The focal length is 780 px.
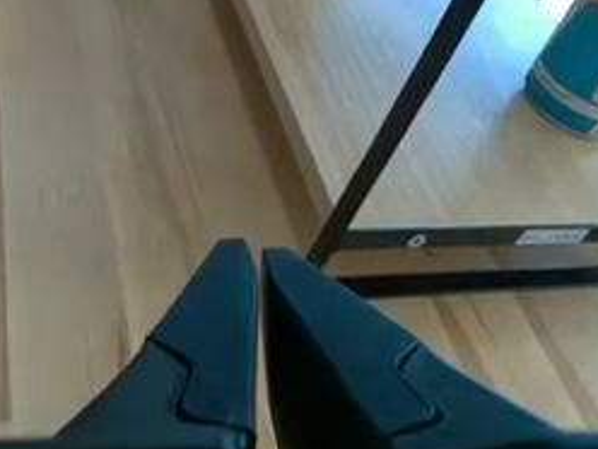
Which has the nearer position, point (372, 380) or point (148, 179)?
point (372, 380)

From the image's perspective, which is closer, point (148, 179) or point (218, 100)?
point (148, 179)

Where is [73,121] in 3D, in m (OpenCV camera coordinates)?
(-0.104, -0.047, 0.347)

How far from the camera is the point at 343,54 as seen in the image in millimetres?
375

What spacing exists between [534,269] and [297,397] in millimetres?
321

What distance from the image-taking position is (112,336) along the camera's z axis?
0.285 metres

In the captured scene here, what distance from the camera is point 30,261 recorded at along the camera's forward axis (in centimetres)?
29.2

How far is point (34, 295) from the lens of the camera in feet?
0.929

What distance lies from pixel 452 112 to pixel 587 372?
0.411 ft

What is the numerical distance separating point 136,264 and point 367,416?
0.255m

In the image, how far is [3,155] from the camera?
0.321 metres

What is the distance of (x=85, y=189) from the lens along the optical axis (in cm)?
32.4

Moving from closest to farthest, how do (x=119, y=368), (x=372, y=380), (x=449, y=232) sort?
1. (x=372, y=380)
2. (x=119, y=368)
3. (x=449, y=232)

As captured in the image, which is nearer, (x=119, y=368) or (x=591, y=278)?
(x=119, y=368)

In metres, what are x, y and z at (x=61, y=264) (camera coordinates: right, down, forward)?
(-0.092, 0.015, 0.297)

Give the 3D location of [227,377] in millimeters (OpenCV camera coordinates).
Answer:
(-6, 13, 68)

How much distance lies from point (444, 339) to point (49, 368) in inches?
6.38

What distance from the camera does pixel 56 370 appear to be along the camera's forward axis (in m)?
0.268

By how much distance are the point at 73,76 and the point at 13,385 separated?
0.545ft

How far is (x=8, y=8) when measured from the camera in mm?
385

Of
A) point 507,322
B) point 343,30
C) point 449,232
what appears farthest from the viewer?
point 343,30

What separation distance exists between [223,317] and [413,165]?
0.863ft

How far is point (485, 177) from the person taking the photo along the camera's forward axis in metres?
0.346
